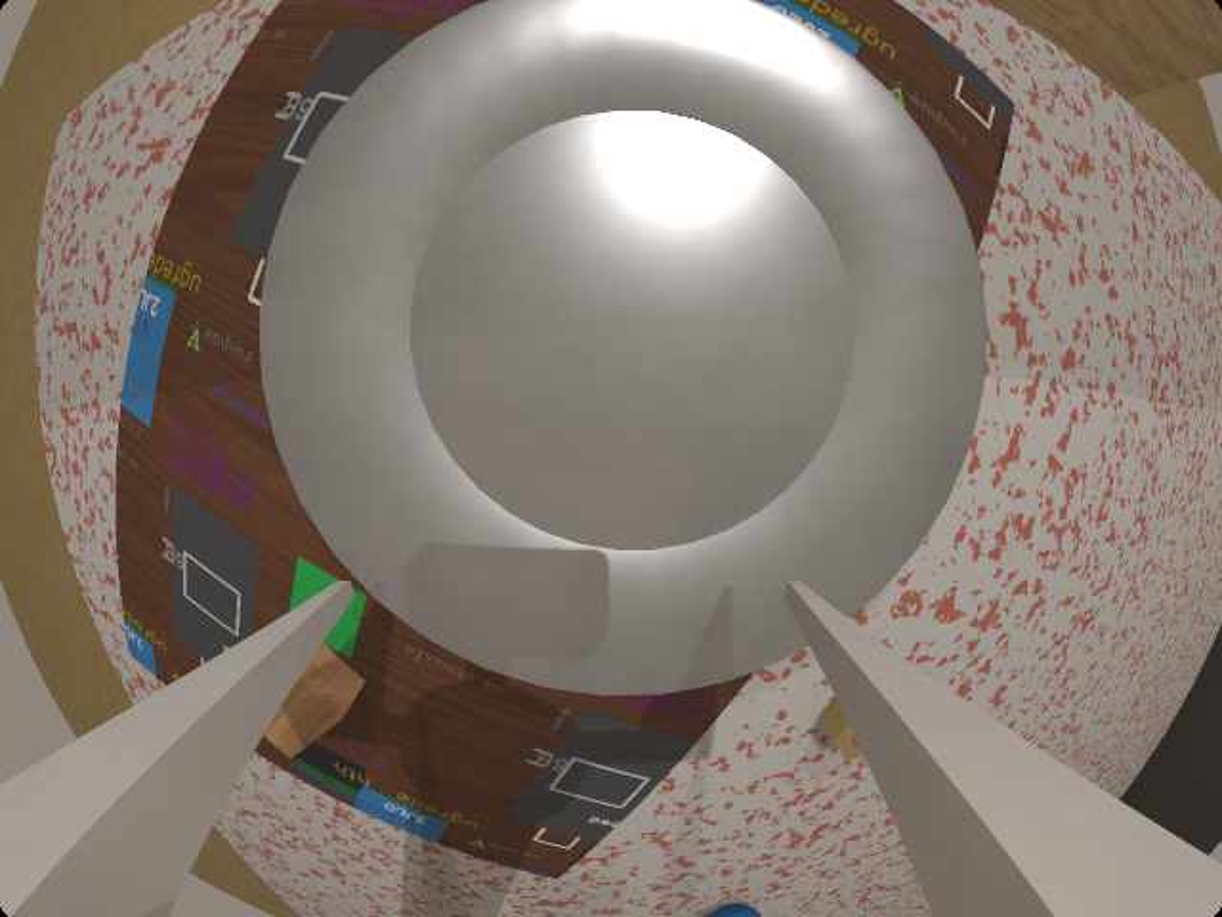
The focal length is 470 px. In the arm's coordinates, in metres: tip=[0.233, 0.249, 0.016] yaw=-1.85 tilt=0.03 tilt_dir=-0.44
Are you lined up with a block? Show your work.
Block: pixel (314, 702)
Going straight down, the gripper lands at: (570, 534)
Error right in the picture ≈ -0.095 m
Error up in the picture ≈ -0.061 m
Picture right, in the arm's axes = (cos(yaw), sin(yaw)) = (cos(-1.85), sin(-1.85)) = (-0.276, -0.961)
Picture up, in the arm's axes = (-sin(yaw), cos(yaw)) = (0.961, -0.276)
Move = error right × picture right + error up × picture up = -0.095 × (-0.276, -0.961) + (-0.061) × (0.961, -0.276) = (-0.032, 0.108) m
New position = tip + move = (0.233, 0.249) + (-0.032, 0.108) = (0.201, 0.357) m
Length of the move = √((-0.032)² + 0.108²) = 0.113 m
Lined up (within 0.02 m)? 0.113 ≥ 0.02, so no
